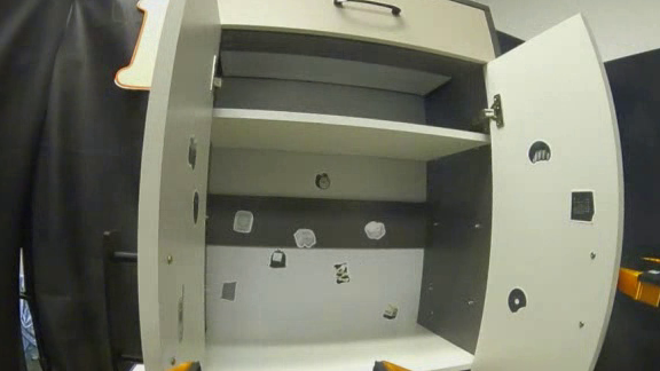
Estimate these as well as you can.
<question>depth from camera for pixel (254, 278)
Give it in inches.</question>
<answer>27.8</answer>
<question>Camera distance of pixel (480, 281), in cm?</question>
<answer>57.6</answer>
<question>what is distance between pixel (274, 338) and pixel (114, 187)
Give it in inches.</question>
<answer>20.2</answer>
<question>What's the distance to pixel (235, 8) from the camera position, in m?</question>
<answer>0.501</answer>
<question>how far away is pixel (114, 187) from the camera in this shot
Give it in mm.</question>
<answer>715</answer>
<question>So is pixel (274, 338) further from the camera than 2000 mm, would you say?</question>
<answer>no</answer>
